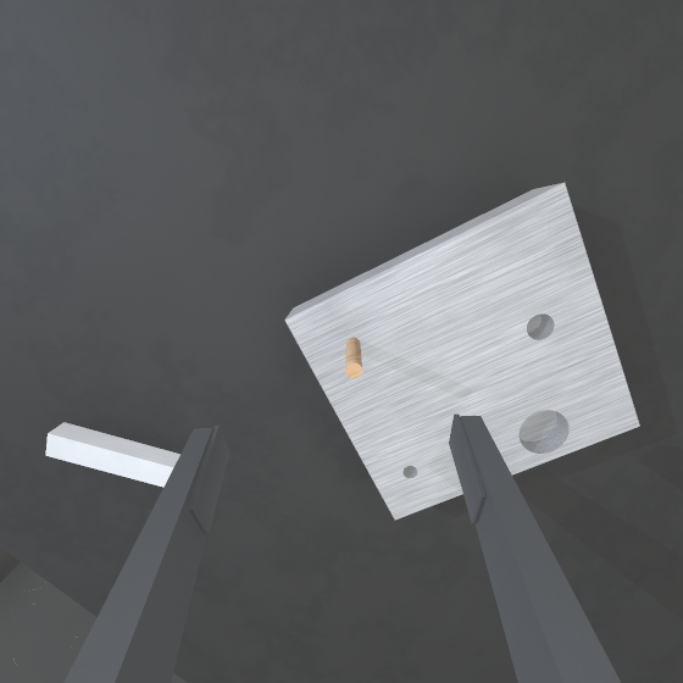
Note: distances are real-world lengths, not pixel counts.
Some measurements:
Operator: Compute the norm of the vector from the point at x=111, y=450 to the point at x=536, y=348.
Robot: About 25.5 cm
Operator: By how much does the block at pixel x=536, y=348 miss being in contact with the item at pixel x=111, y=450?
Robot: About 10.9 cm
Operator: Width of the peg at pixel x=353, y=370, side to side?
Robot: About 0.7 cm
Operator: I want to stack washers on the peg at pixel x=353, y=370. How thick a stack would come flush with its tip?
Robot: About 3.8 cm
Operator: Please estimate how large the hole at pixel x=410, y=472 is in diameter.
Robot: About 0.8 cm
